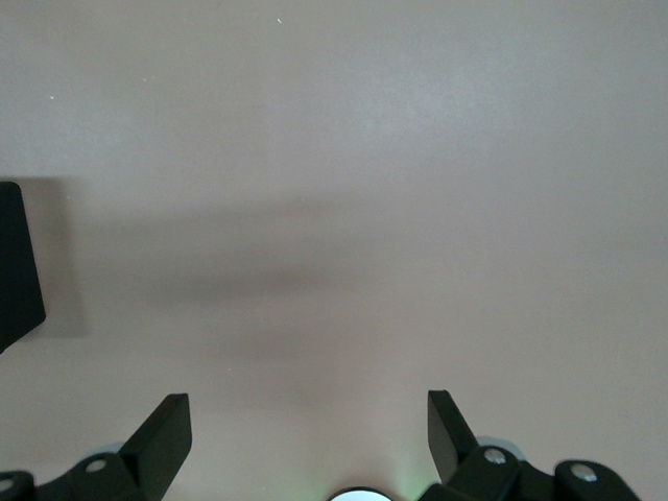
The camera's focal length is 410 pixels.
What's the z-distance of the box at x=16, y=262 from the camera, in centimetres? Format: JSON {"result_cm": 57}
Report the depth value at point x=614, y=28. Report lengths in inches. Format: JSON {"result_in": 20}
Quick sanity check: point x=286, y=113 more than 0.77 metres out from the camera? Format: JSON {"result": false}
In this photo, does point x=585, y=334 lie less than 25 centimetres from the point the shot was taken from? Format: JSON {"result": false}
